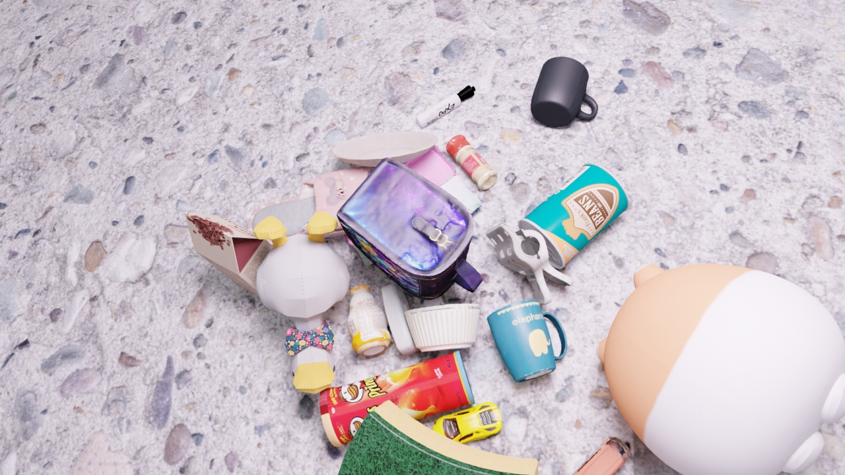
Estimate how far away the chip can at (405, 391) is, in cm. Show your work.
Opposite edges: (321, 421), (467, 378)
True size across the view ≈ 22.4 cm
Apparent size = √((467 - 321)² + (421 - 378)²) = 152 px
Focal length ≈ 610 px
Distance from the camera = focal length × true size / apparent size = 610 × 22.4 / 152 = 89.9 cm
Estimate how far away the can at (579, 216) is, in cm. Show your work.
Opposite edges: (549, 259), (623, 190)
True size across the view ≈ 16.1 cm
Apparent size = √((623 - 549)² + (259 - 190)²) = 101 px
Distance from the camera = focal length × true size / apparent size = 610 × 16.1 / 101 = 97.2 cm
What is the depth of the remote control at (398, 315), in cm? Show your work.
Opposite edges: (391, 283), (406, 355)
True size across the view ≈ 11.5 cm
Apparent size = √((406 - 391)² + (355 - 283)²) = 74 px
Distance from the camera = focal length × true size / apparent size = 610 × 11.5 / 74 = 94.8 cm
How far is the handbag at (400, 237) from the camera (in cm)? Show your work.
Opposite edges: (358, 186), (477, 287)
True size across the view ≈ 23.4 cm
Apparent size = √((477 - 358)² + (287 - 186)²) = 156 px
Distance from the camera = focal length × true size / apparent size = 610 × 23.4 / 156 = 91.5 cm
